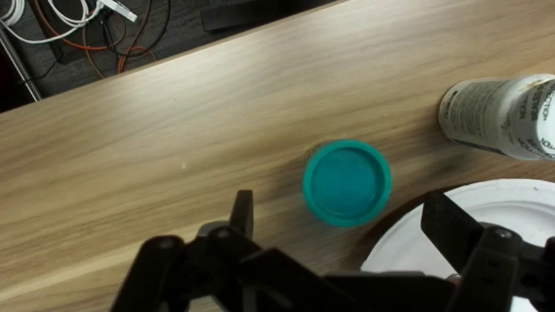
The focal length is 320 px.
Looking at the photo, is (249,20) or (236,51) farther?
(249,20)

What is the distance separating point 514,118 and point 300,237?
0.155m

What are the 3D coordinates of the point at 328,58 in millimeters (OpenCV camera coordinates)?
(34, -70, 222)

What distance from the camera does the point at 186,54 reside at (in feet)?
0.723

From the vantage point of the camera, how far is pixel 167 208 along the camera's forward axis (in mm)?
239

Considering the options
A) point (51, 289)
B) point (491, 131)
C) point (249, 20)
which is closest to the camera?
point (491, 131)

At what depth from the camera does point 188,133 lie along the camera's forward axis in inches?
9.02

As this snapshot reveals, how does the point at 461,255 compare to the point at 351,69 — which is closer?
the point at 461,255

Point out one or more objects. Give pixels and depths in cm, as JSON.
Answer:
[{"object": "wood-grained table", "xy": [195, 130], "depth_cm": 22.9}, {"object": "teal-lidded tub", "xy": [346, 184], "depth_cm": 18.5}, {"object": "white bottle", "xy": [490, 116], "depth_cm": 17.5}]

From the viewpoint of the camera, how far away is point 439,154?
0.236 m

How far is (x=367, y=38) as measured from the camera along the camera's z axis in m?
0.220

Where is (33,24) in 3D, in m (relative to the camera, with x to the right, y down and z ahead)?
(-0.982, -0.536, 1.272)

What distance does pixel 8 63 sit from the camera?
121.8 cm

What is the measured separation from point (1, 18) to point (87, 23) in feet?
1.104

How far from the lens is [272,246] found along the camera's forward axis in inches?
9.69

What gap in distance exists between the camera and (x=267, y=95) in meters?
0.225

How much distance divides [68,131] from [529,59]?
0.331 m

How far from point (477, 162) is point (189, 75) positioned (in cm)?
22.0
